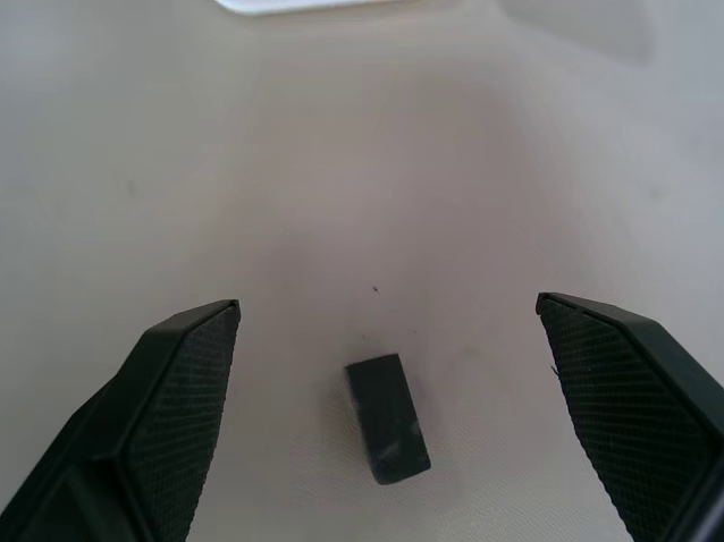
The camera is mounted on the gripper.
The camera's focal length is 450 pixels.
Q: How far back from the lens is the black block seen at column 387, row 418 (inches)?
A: About 4.3 inches
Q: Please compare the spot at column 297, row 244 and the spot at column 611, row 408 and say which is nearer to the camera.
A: The spot at column 611, row 408
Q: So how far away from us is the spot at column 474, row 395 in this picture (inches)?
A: About 4.5 inches
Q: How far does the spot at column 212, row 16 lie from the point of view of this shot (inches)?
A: About 6.2 inches
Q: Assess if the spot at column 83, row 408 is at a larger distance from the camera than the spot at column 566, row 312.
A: No
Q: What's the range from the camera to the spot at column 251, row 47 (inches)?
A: About 6.2 inches
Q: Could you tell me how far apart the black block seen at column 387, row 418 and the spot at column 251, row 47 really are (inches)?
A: About 5.3 inches
